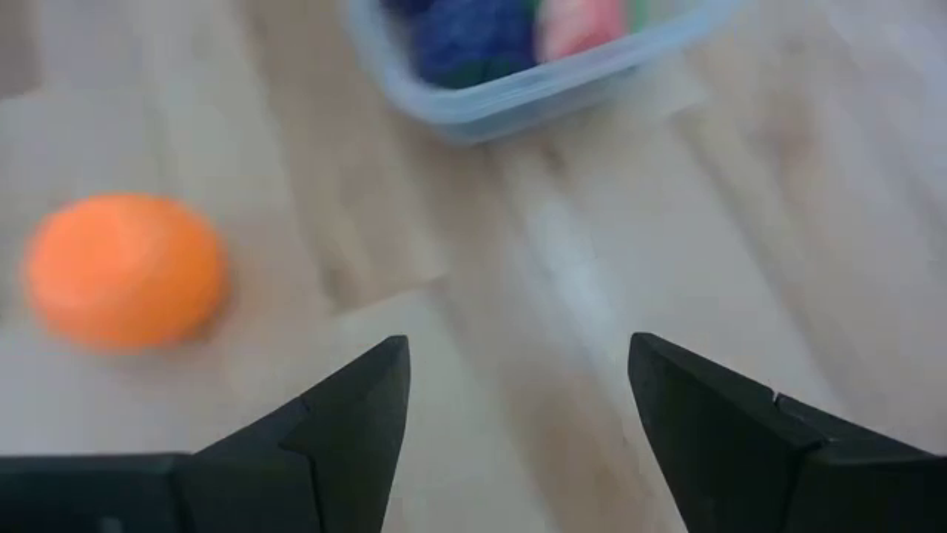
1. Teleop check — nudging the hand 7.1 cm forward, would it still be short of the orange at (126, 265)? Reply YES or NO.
NO.
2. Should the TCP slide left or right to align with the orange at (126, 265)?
Left.
